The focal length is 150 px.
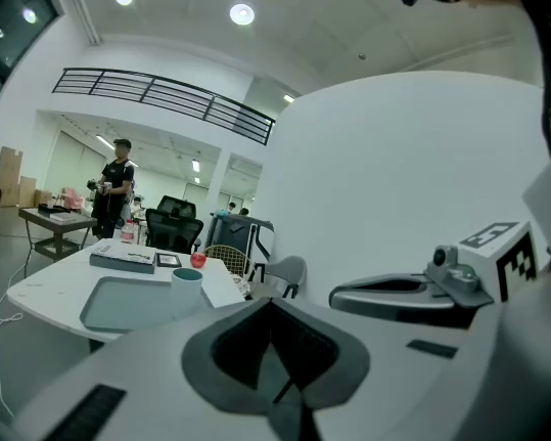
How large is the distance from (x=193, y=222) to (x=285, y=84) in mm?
4488

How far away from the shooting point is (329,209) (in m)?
1.337

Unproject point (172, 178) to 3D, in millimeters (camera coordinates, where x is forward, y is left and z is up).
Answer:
(5302, 4079, 1691)

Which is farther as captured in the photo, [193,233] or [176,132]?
[176,132]

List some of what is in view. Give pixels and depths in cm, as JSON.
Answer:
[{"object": "cup", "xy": [186, 284], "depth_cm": 30.9}]

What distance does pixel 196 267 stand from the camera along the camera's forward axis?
26.78 inches

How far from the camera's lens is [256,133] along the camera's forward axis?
3.265 metres

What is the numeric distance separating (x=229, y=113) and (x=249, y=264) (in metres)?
3.390

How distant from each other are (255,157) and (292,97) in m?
2.640

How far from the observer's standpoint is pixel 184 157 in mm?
3983

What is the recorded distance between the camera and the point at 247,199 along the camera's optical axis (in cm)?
588.1

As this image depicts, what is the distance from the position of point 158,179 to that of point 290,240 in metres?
6.071

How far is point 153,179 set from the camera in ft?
16.249

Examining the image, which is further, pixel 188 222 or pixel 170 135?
pixel 170 135

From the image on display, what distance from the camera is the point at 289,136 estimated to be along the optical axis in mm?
2488

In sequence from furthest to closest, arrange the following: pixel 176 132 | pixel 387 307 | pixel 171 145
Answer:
1. pixel 171 145
2. pixel 176 132
3. pixel 387 307

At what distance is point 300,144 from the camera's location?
2.102 m

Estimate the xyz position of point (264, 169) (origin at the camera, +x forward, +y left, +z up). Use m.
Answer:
(3.156, 0.231, 1.080)
